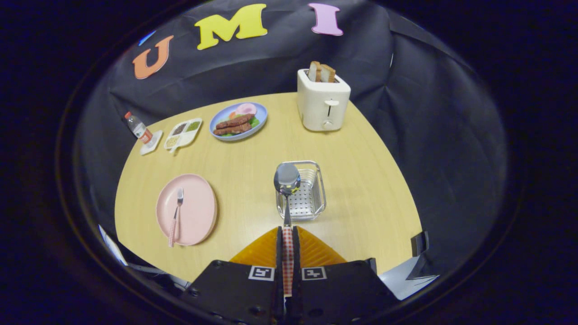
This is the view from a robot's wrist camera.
- What's the distance to the pink plate seen at (x=198, y=212) from the camera position (mm)?
- About 278 mm from the camera.
- When you look at this photo, can you tell me which of the two, the white toaster seen at (x=323, y=101) or the spoon seen at (x=287, y=180), is positioned farther away from the camera that took it?
- the white toaster
- As seen in the photo, which lies farther from the camera: the point at (x=292, y=175) or the point at (x=229, y=157)?
- The point at (x=229, y=157) is the more distant one.
